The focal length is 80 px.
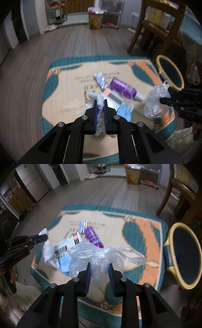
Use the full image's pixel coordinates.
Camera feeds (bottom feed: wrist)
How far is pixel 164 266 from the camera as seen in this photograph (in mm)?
165

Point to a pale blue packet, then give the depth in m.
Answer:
(64, 263), 0.194 m

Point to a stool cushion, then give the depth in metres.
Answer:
(142, 234), 0.224 metres

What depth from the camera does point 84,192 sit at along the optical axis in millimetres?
887

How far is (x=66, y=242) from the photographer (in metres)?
0.245

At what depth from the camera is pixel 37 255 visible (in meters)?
0.274

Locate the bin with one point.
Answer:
[169,251]

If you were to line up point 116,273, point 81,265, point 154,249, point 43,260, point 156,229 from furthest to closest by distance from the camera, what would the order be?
point 43,260
point 156,229
point 154,249
point 81,265
point 116,273

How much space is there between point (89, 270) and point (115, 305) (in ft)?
0.463

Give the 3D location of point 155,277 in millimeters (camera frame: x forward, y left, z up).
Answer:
(163, -155, -86)

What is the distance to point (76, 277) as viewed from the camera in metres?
0.079

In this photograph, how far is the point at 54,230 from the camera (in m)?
0.313

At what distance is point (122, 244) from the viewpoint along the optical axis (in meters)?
0.227

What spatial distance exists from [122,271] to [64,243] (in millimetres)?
204

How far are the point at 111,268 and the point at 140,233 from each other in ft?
0.614

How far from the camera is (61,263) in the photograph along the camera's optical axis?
191 millimetres

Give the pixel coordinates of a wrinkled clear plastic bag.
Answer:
(99, 257)

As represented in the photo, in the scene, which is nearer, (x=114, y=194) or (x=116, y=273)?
(x=116, y=273)

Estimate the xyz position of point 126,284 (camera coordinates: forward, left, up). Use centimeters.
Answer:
(6.8, -2.7, -3.8)

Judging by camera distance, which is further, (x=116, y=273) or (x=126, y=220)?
(x=126, y=220)

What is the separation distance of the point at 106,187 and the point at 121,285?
3.810 feet
